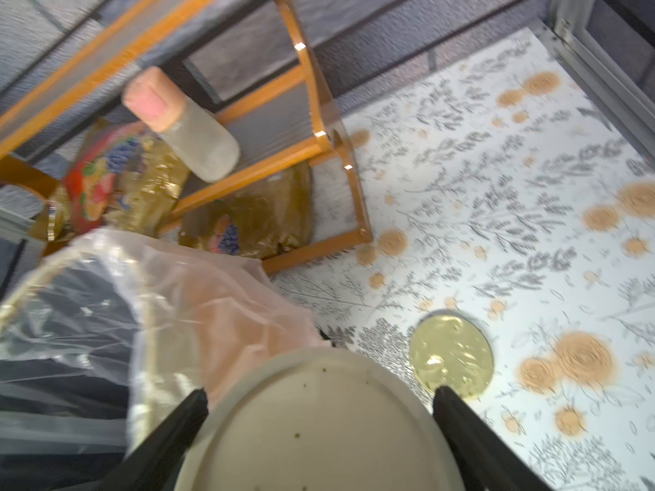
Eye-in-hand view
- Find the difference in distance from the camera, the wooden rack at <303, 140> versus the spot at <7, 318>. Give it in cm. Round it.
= 10
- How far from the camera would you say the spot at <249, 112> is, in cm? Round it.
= 38
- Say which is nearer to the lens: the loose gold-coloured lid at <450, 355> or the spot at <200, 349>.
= spot at <200, 349>
